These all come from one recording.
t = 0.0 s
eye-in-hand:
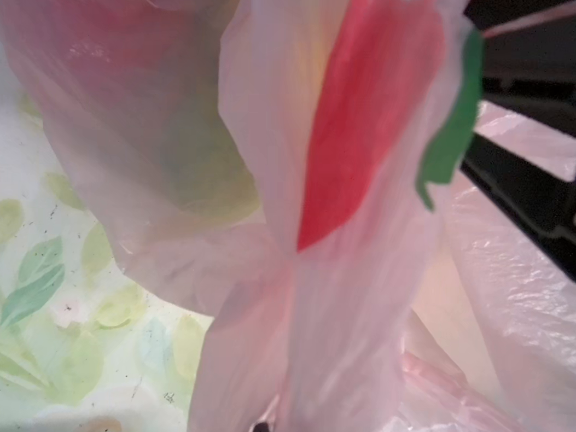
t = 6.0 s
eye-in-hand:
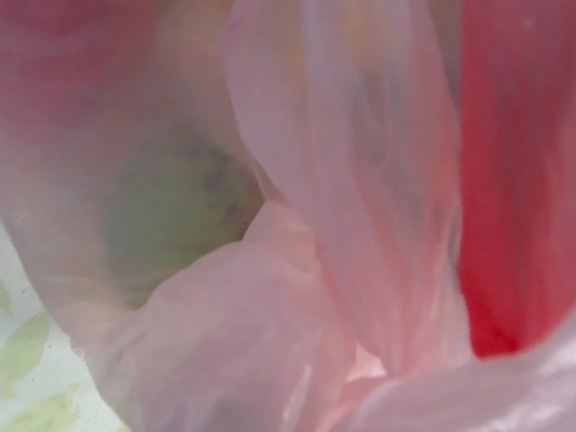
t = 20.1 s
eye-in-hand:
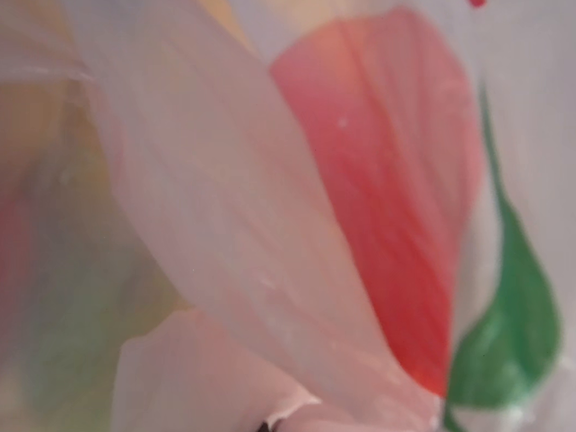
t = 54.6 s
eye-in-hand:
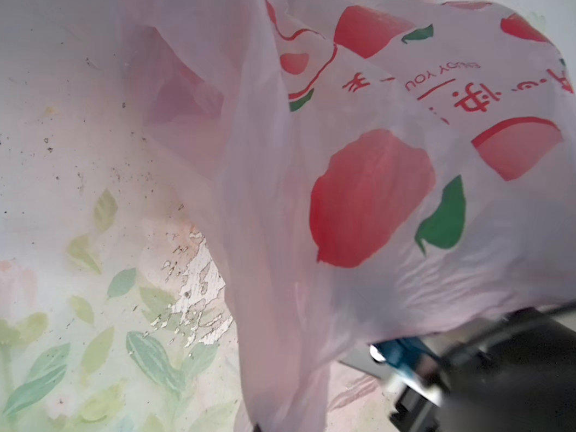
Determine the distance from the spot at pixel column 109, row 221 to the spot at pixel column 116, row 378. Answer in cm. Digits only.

11.6

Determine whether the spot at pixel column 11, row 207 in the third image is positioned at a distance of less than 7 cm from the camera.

No.

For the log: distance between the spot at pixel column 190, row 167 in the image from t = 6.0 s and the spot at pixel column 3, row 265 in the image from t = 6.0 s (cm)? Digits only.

9.0

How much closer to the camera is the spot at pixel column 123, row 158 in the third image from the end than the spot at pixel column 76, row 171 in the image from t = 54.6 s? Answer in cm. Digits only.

11.2

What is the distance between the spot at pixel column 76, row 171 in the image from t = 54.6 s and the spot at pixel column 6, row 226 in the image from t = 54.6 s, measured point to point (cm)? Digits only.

5.9

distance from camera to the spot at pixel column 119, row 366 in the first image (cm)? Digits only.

23.1

